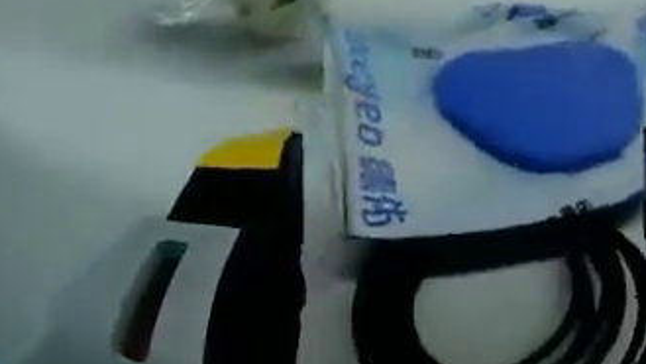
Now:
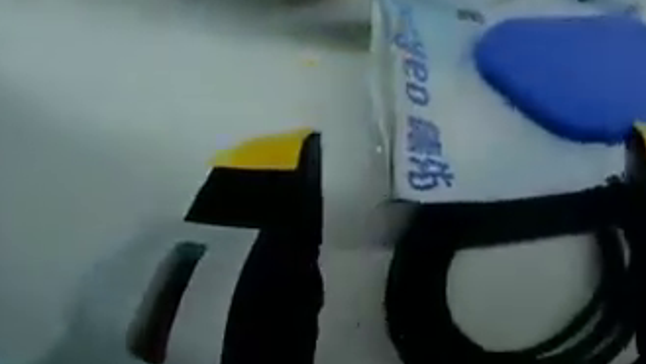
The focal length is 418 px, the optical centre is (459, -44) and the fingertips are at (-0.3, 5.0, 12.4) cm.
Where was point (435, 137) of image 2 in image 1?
[389, 175]
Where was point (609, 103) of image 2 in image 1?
[569, 132]
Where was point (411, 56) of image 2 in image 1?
[363, 98]
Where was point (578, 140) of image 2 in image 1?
[536, 172]
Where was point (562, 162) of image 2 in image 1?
[519, 194]
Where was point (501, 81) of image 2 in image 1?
[458, 117]
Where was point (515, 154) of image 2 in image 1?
[471, 188]
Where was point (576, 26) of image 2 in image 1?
[536, 55]
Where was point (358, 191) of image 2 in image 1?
[321, 218]
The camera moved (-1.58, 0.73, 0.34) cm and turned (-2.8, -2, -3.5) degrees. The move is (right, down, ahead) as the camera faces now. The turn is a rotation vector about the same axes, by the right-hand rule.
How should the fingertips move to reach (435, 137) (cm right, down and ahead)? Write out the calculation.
Same point in image 1: (389, 175)
Lens distortion: too large to triangulate
Depth ~ 13.3 cm
Right of the camera ~ -0.8 cm
Down from the camera ~ 6.1 cm
Offset = (right, down, depth) - fingertips = (-0.8, 6.1, 13.3) - (-0.3, 5.0, 12.4) = (-0.5, 1.1, 0.9) cm
If I closed now, would that point be between the fingertips? maybe
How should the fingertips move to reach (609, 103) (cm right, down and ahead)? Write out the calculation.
Same point in image 1: (569, 132)
Lens distortion: too large to triangulate
Depth ~ 16.2 cm
Right of the camera ~ 6.4 cm
Down from the camera ~ 6.2 cm
Offset = (right, down, depth) - fingertips = (6.4, 6.2, 16.2) - (-0.3, 5.0, 12.4) = (6.7, 1.2, 3.8) cm
If I closed now, would that point be between the fingertips? no
